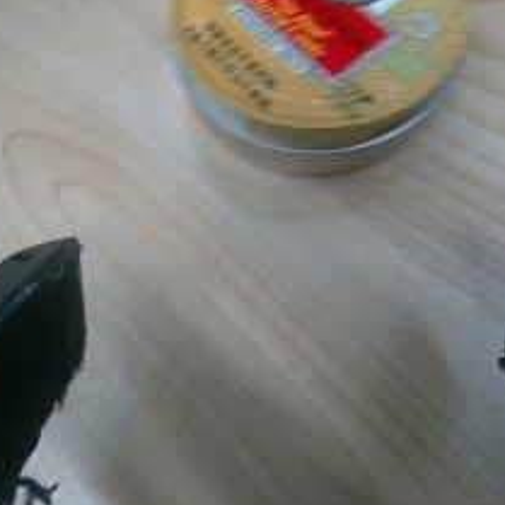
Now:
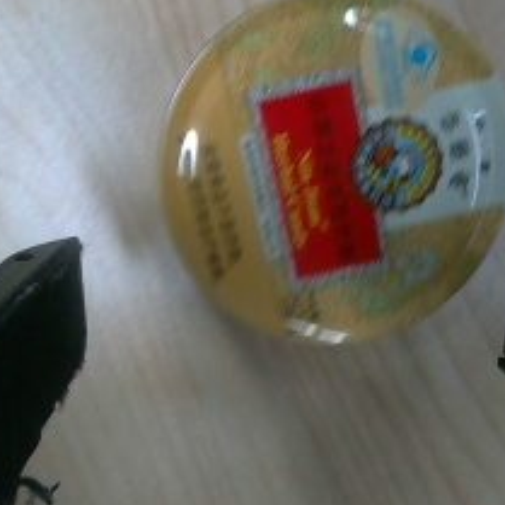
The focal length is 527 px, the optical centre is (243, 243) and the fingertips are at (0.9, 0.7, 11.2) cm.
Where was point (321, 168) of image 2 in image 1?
[301, 1]
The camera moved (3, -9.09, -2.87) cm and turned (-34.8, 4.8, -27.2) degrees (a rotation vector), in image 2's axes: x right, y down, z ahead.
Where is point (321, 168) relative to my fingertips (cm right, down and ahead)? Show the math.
In image 1: (301, 1)
Lens distortion: small
Without the rotation = (301, 1) rotated by (34.8, -4.8, 27.2) degrees = (565, -504)
Shift in y = -504 - 168 = -672 px
Pixels from centre = -504 - 243 = -747 px
Depth = (focal length * move down - pixels from centre * move ahead) / shift = (527 * (-9.09) - (-747) * (-2.87)) / (-672) = (-4790.43 - 2143.89) / (-672) = -6934.32 / (-672) = 10.3 cm
Right of the camera = (x - centre x) * depth / focal length = (321 - 243) * 10.3 / 527 = 1.5 cm
Down from the camera = (y - centre y) * depth / focal length = (168 - 243) * 10.3 / 527 = -1.5 cm
Offset = (right, down, depth) - fingertips = (1.5, -1.5, 10.3) - (0.9, 0.7, 11.2) = (0.6, -2.2, -0.9) cm
Between the fingers? no
